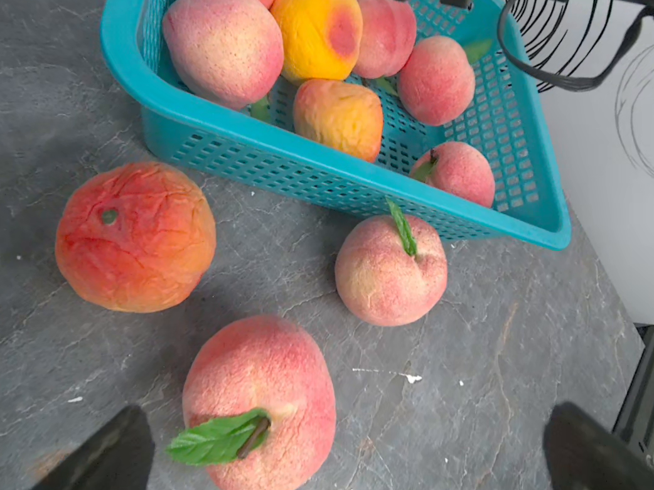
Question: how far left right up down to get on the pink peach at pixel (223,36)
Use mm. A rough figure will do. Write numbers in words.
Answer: Left: seventy-four millimetres; up: forty-eight millimetres.

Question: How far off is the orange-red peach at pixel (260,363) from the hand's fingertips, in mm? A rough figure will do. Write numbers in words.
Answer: One hundred thirteen millimetres.

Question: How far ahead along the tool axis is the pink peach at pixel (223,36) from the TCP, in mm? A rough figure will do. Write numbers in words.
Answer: Two hundred millimetres.

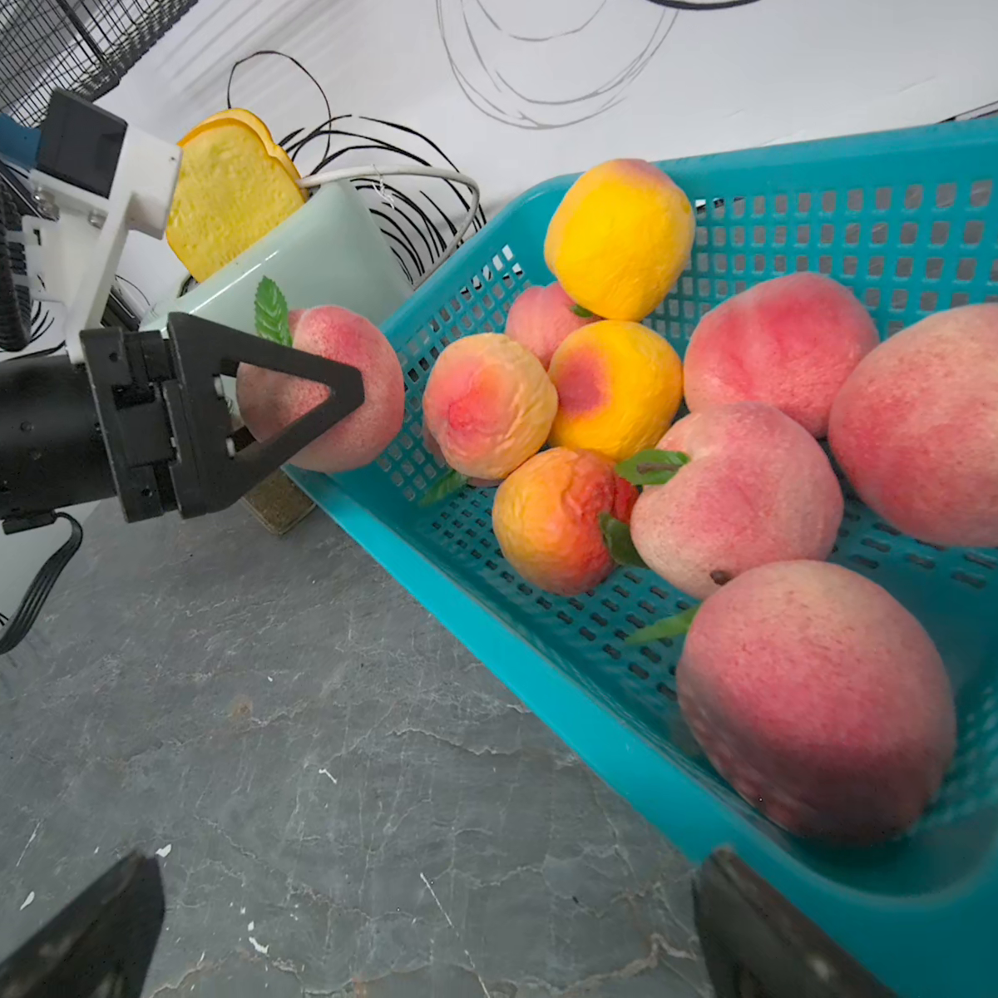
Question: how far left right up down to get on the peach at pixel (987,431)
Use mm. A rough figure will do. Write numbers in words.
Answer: Right: one hundred seventy-five millimetres; up: twenty-seven millimetres.

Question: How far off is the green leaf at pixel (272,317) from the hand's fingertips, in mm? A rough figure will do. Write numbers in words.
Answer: Two hundred seventeen millimetres.

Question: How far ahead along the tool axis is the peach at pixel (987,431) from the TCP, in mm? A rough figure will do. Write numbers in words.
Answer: One hundred five millimetres.

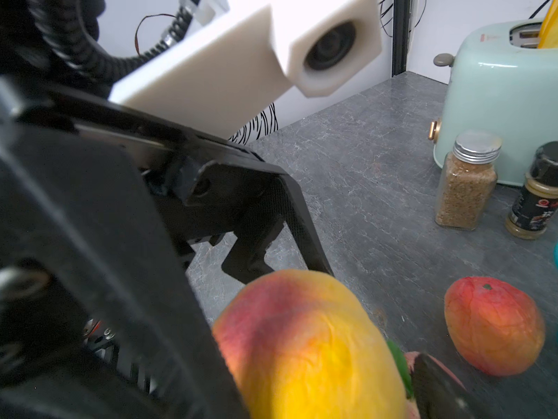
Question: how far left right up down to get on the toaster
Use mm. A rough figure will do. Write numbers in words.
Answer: Right: two hundred thirty-four millimetres; up: seventy-nine millimetres.

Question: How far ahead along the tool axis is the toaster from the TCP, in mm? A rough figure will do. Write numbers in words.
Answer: Two hundred eighteen millimetres.

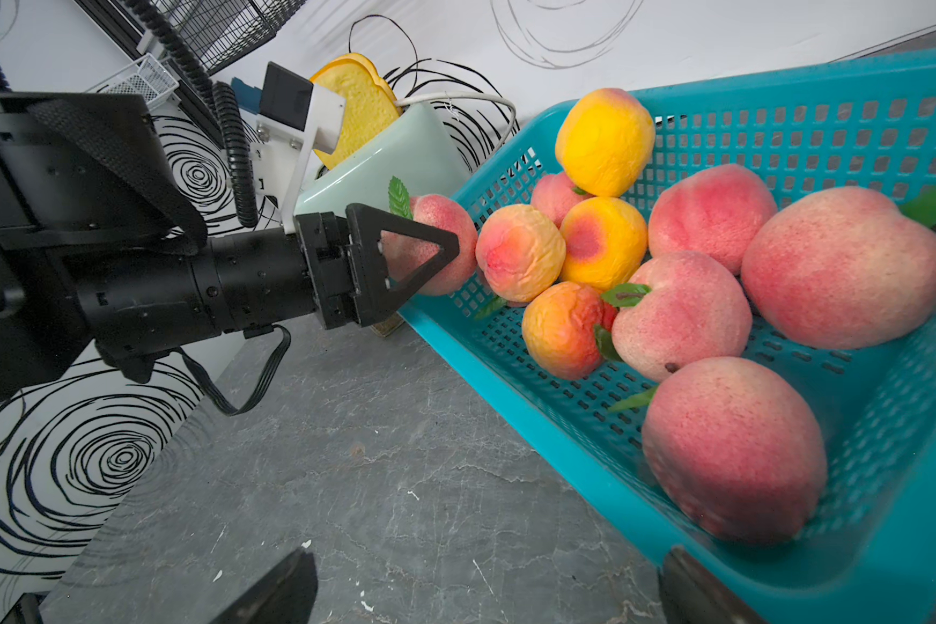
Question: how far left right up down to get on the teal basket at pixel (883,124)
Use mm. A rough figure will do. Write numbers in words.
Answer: Right: two hundred thirteen millimetres; up: ninety millimetres.

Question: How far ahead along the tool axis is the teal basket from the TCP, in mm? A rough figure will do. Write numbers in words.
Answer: One hundred fifty-eight millimetres.

